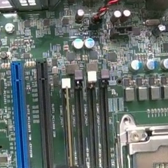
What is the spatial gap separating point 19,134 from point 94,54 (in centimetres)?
9.1

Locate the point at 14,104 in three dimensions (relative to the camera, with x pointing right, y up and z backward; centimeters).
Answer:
(-5.6, -1.7, -20.3)

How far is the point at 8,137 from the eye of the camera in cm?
21.2

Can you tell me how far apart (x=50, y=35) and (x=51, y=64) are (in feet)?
0.081

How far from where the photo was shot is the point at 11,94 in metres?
0.212

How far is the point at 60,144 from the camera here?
21.6 cm

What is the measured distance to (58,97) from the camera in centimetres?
21.6

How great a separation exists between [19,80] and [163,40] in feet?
0.410

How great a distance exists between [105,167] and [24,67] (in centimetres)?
10.8

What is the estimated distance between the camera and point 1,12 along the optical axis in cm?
21.3

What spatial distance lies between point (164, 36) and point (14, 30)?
0.126m

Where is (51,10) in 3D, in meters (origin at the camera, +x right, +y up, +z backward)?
(-0.028, 0.062, -0.216)

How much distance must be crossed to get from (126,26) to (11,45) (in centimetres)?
9.5

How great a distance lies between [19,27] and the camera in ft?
0.700

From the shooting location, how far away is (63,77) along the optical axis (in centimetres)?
21.6

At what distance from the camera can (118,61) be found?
0.723 feet

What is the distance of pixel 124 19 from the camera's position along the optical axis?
0.214m

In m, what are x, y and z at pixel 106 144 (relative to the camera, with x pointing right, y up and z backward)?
(0.019, -0.051, -0.217)
